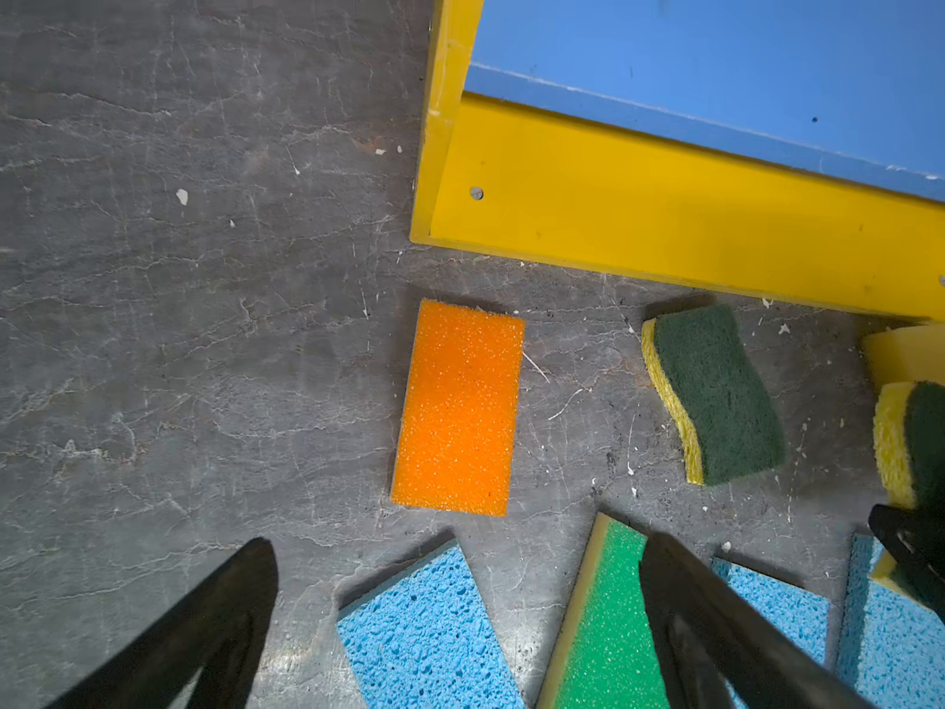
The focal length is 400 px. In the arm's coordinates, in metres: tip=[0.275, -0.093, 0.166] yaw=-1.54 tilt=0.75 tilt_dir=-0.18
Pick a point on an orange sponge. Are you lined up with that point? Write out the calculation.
Orange sponge: at (456, 407)
Spot straight below the gripper: (415, 499)
Gap right in the image ≈ 0.023 m
Gap up in the image ≈ 0.048 m
Image right, in the arm's axes = (cos(yaw), sin(yaw)) = (cos(-1.54), sin(-1.54)) = (0.031, -1.000)
Image up, in the arm's axes = (-sin(yaw), cos(yaw)) = (1.000, 0.031)
Move = gap right × image right + gap up × image up = 0.023 × (0.031, -1.000) + 0.048 × (1.000, 0.031) = (0.049, -0.022) m
Goal = tip + move = (0.275, -0.093) + (0.049, -0.022) = (0.324, -0.115) m
Distance to move = √(0.049² + (-0.022)²) = 0.054 m
Lined up (within 0.02 m)? 0.054 ≥ 0.02, so no
